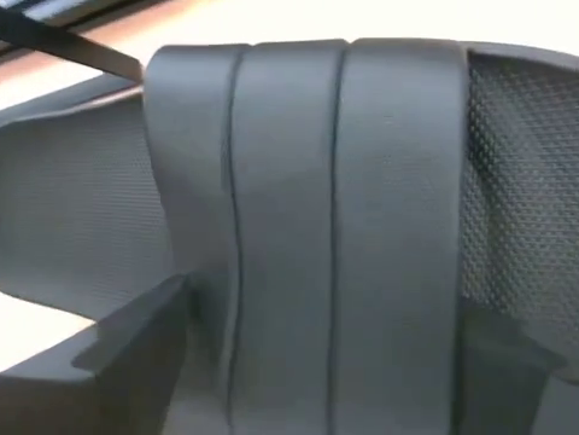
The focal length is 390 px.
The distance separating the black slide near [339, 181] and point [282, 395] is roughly 0.057 m.
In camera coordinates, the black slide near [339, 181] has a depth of 0.088 m.
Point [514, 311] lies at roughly 0.097 m from the camera.
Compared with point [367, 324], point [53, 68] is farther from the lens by 0.108 m.
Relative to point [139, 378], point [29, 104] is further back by 0.138 m.
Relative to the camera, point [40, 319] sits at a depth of 0.217 m.
